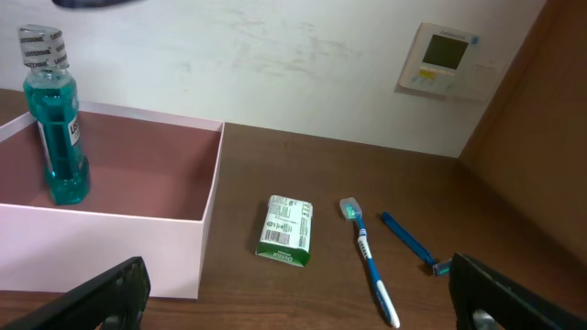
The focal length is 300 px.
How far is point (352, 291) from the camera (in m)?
0.312
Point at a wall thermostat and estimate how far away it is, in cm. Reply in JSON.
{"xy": [447, 70], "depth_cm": 60.4}
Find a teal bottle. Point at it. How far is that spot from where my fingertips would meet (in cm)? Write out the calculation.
Where the fingertips would meet: at (290, 273), depth ≈ 9.5 cm
Teal bottle: at (49, 82), depth ≈ 27.0 cm
Ahead = object depth − fingertip depth = 27.0 − 9.5 = 17.5 cm
Right of the fingertips ≈ -22.0 cm
Down from the fingertips ≈ -10.9 cm
Total distance = √(ahead² + right² + down²) = √(17.5² + (-22.0)² + (-10.9)²) = 30.2 cm
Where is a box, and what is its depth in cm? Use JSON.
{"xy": [113, 225], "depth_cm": 20.8}
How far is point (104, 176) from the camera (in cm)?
37.9
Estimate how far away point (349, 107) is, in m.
0.630
